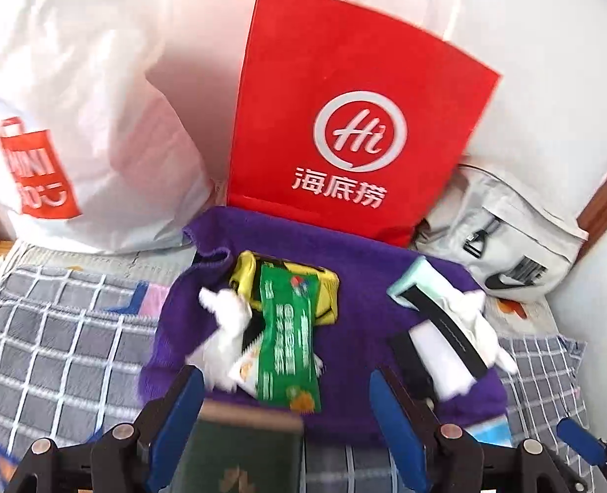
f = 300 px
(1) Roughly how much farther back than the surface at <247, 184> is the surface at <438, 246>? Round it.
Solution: 0.08m
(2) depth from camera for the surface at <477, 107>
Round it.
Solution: 0.24m
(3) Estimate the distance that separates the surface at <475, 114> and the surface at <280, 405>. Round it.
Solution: 0.32m
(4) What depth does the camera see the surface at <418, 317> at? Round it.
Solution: 0.33m
